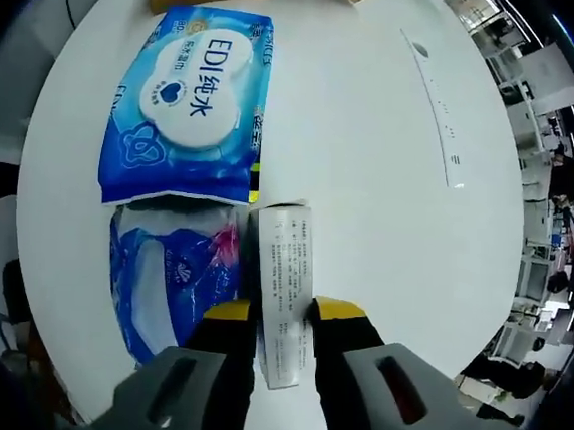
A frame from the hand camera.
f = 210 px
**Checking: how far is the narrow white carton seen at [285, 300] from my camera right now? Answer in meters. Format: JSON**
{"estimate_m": 0.099}

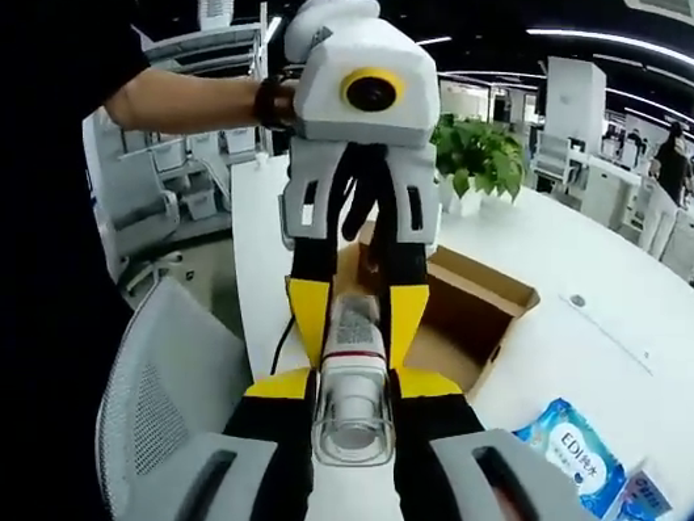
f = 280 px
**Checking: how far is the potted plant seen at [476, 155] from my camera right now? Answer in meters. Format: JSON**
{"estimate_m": 0.622}

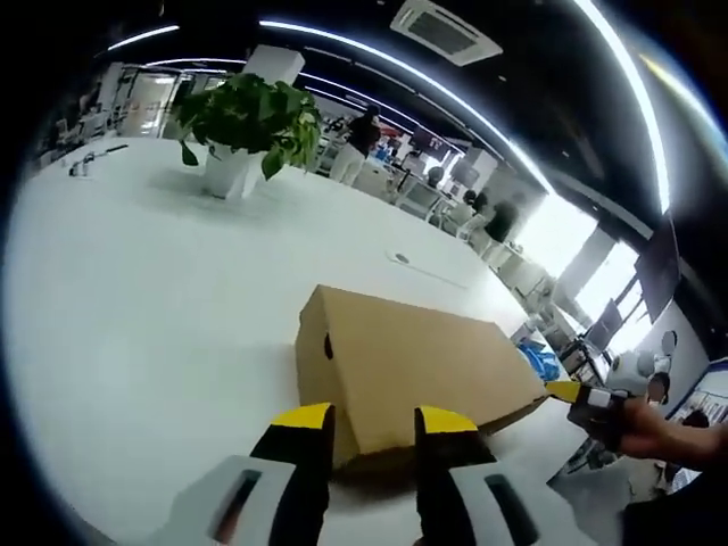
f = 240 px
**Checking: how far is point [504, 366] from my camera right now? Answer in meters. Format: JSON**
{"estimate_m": 0.248}

